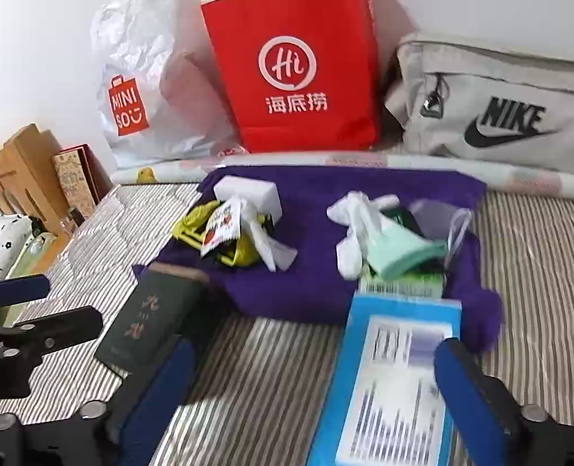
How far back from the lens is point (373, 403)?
0.200 m.
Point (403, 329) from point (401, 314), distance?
0.014 m.
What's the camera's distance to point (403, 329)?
0.235 m.
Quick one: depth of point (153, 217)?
0.521 m.
